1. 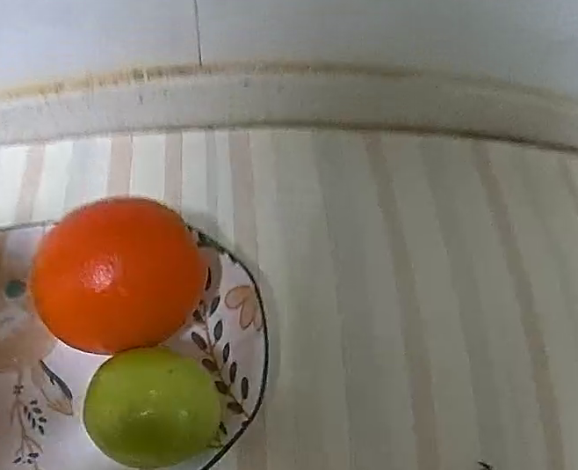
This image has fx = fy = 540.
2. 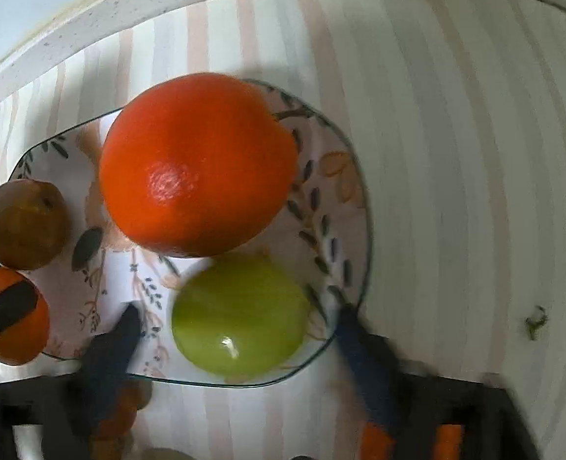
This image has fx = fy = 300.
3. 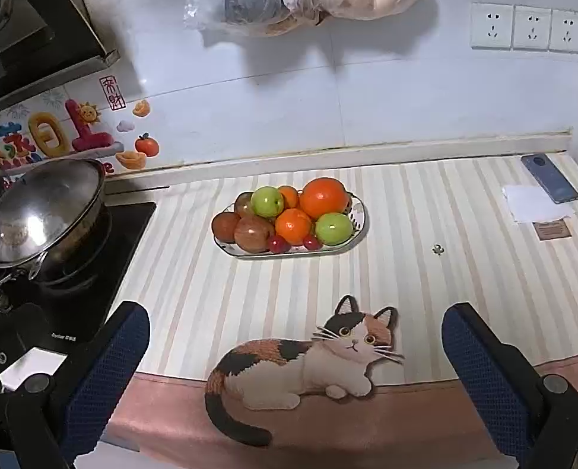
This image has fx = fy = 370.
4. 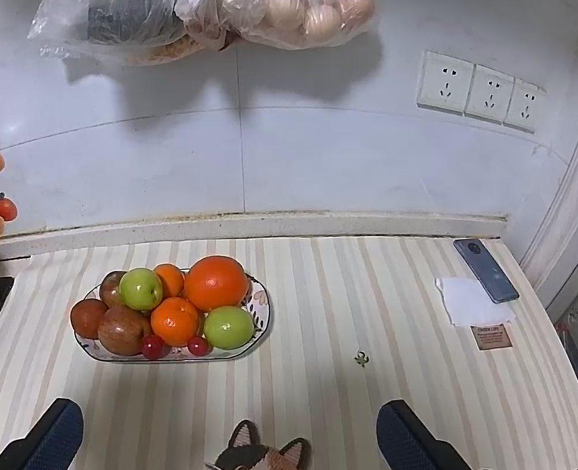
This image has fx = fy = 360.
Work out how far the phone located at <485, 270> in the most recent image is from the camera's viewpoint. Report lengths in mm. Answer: The camera is 597 mm from the phone located at <485, 270> in the most recent image.
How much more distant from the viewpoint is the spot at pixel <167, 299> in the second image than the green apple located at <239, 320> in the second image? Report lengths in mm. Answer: Around 61 mm, I think.
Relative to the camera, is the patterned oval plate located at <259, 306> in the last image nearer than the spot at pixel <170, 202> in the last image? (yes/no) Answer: yes
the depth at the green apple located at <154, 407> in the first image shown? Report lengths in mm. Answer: Approximately 213 mm.
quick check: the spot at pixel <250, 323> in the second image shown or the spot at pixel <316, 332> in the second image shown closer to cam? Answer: It's the spot at pixel <250, 323> in the second image shown.
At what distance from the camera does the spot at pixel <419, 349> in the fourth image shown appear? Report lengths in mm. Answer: The depth is 467 mm.
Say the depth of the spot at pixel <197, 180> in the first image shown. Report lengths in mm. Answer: Its depth is about 356 mm.
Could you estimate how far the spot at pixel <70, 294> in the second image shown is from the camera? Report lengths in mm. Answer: It's about 178 mm away.
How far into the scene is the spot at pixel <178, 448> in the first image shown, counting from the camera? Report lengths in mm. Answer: The spot at pixel <178, 448> in the first image shown sits about 213 mm away.
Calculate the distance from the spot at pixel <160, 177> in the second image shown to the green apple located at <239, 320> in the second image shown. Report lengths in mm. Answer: That's roughly 57 mm.
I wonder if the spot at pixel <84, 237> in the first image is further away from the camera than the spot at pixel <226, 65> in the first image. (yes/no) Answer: no
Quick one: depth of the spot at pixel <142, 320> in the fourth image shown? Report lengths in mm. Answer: Approximately 409 mm.
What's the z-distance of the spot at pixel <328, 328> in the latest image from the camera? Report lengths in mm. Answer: I'd say 487 mm.
